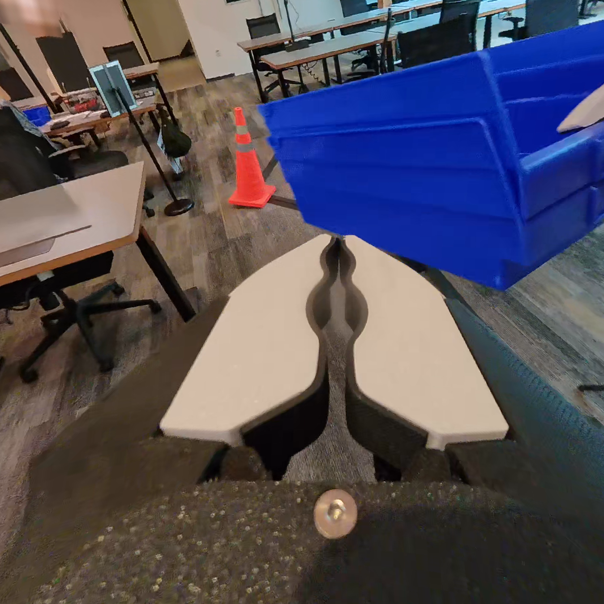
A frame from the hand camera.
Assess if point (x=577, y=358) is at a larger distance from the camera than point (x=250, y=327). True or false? True.
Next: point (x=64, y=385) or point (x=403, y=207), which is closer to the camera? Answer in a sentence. In the comparison between point (x=64, y=385) and point (x=403, y=207), the closer to the camera is point (x=403, y=207).
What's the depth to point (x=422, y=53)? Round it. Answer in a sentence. Point (x=422, y=53) lies at roughly 188 cm from the camera.
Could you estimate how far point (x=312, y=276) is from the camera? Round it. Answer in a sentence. The distance from the camera to point (x=312, y=276) is 10 cm.
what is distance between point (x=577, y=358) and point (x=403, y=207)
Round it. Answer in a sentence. Between point (x=577, y=358) and point (x=403, y=207), the distance is 155 cm.
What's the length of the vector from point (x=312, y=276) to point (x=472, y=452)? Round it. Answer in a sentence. The estimated distance from point (x=472, y=452) to point (x=312, y=276) is 6 cm.
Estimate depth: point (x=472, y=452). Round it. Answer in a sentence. By my estimate, point (x=472, y=452) is 6 cm from the camera.
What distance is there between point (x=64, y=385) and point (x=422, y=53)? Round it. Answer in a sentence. Point (x=422, y=53) lies at a distance from point (x=64, y=385) of about 259 cm.
